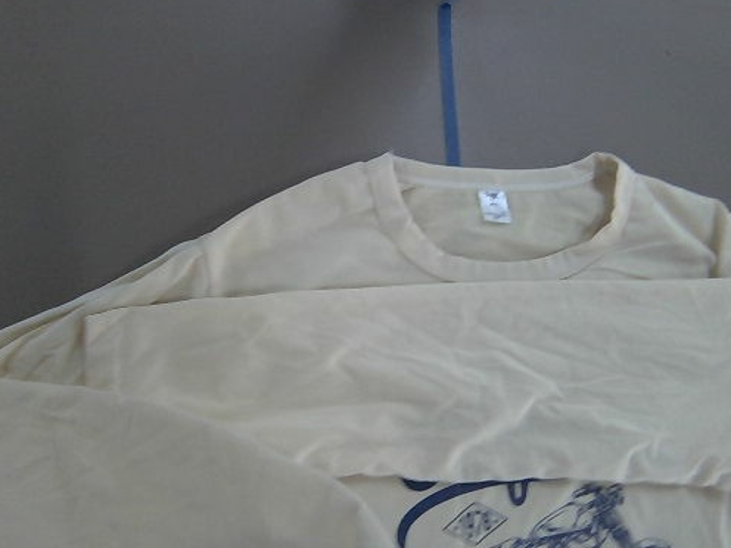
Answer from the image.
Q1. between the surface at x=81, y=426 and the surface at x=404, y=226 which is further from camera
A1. surface at x=404, y=226

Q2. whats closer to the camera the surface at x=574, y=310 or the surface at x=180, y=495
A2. surface at x=180, y=495

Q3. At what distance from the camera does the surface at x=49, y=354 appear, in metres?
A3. 0.374

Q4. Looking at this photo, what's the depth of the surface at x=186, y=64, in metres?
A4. 0.446

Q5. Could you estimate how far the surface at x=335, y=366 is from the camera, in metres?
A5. 0.411

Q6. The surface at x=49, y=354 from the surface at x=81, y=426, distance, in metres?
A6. 0.062

